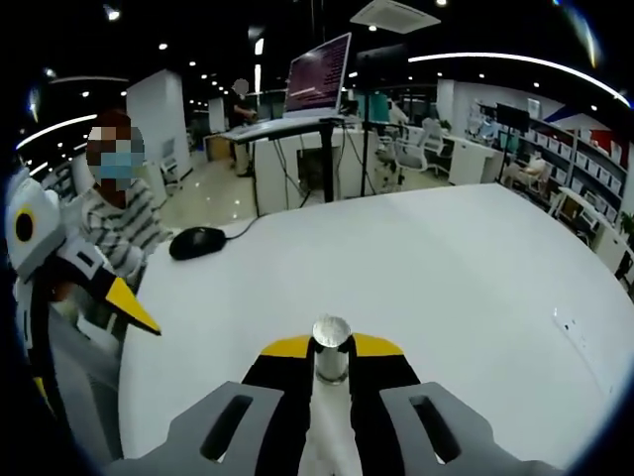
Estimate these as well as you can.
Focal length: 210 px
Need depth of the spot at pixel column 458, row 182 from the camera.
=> 2.77 m.
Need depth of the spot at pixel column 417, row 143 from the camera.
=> 1.89 m.
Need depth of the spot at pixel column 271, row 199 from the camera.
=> 1.93 m.
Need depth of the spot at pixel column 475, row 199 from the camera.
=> 0.49 m.
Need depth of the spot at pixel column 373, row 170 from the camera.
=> 2.12 m.
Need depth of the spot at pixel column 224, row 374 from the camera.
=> 0.15 m.
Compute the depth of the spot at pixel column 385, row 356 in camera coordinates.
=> It's 0.08 m away.
